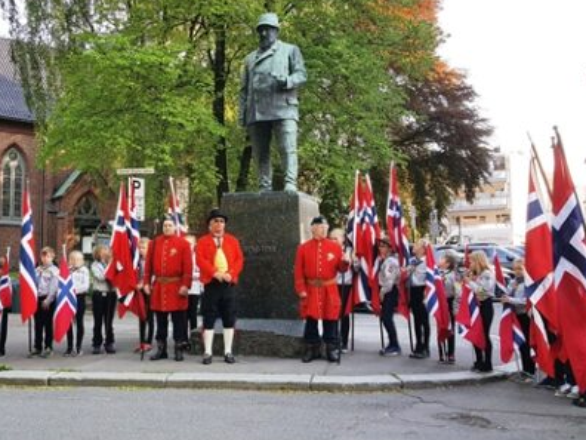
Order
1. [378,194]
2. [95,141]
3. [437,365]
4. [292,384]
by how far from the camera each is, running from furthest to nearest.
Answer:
[378,194]
[95,141]
[437,365]
[292,384]

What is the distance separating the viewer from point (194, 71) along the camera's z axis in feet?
61.0

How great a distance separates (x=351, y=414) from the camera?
7.15m

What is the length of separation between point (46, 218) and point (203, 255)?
30019 millimetres

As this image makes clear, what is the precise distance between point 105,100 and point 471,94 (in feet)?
61.4

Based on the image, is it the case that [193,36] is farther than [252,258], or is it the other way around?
[193,36]

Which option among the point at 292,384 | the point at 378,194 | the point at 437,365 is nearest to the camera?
the point at 292,384

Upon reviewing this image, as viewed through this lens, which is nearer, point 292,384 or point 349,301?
point 292,384

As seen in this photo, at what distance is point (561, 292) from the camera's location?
6696 millimetres

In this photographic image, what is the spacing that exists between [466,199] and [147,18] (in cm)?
1826

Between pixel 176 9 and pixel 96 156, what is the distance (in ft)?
15.5

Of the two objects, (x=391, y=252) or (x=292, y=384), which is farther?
(x=391, y=252)

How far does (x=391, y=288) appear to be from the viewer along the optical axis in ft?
37.1

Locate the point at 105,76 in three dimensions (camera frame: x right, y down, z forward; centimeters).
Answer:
(-469, -360, 1738)

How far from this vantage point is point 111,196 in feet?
94.9

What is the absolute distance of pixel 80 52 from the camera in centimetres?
2048

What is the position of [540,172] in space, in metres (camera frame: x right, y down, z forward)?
(2.48, -0.48, 7.40)

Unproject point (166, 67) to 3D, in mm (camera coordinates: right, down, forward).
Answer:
(-3149, -3800, 17401)

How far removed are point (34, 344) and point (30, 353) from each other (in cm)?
58

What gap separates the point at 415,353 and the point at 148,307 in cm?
409

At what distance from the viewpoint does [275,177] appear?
69.3 ft

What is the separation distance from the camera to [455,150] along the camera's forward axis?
30.8 metres

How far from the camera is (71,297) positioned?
427 inches
